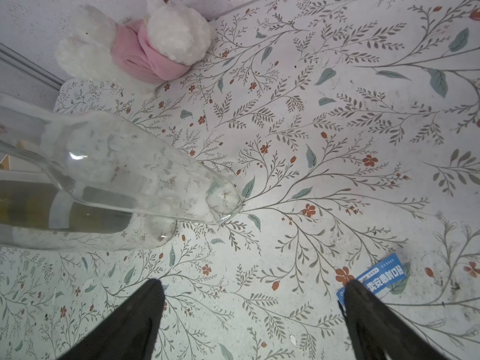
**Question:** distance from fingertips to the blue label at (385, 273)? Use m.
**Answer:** 0.184 metres

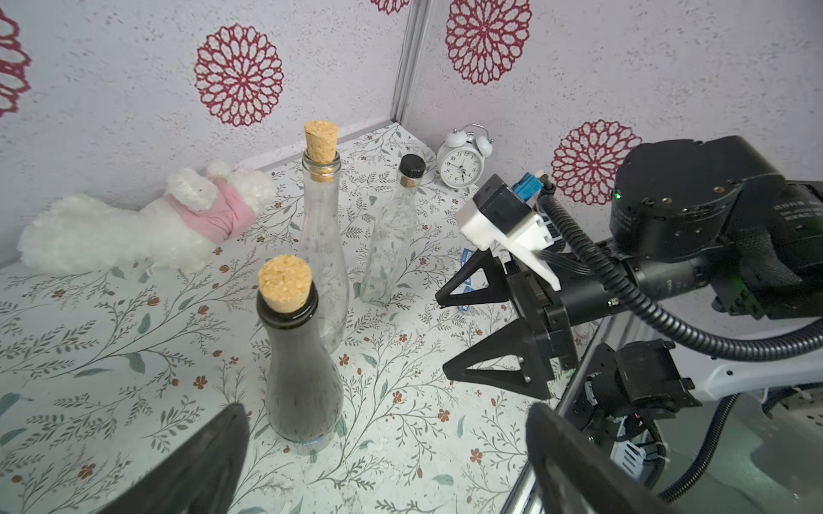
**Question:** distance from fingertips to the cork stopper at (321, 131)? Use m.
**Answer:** 0.167 metres

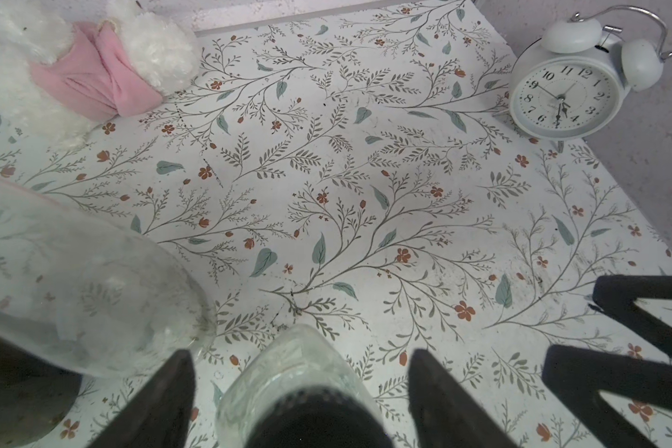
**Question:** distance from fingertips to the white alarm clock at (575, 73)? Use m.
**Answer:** 0.422 metres

